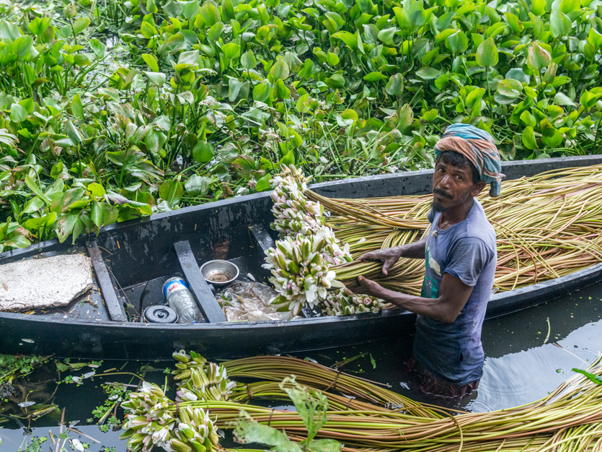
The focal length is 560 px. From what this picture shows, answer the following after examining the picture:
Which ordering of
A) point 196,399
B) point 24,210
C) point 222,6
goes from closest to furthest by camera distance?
point 196,399
point 24,210
point 222,6

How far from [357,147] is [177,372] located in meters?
2.16

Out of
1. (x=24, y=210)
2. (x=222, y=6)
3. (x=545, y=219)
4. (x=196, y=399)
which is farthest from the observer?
(x=222, y=6)

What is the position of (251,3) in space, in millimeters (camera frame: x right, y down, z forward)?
(-414, -1858, 4687)

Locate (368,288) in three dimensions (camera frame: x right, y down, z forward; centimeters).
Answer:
(29, 27, 250)

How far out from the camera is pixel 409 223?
10.4ft

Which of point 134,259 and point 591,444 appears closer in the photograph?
point 591,444

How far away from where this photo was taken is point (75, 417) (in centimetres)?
243

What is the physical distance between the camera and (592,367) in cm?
295

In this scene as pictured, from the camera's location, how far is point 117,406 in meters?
2.48

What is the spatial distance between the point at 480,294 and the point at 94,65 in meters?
3.53

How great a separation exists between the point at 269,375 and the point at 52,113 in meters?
2.05

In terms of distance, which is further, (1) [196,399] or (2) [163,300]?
(2) [163,300]

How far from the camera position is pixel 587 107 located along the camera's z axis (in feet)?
13.4

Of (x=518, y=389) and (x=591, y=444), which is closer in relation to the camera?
(x=591, y=444)

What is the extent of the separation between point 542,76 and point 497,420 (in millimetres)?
2710

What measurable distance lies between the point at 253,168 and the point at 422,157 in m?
1.23

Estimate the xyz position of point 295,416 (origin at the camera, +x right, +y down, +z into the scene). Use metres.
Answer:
(-0.03, 0.79, 2.35)

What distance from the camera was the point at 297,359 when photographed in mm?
2652

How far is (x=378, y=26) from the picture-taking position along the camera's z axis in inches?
175

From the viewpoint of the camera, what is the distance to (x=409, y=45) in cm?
432

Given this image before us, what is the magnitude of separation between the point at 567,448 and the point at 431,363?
0.60 meters

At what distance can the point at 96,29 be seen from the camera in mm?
5324
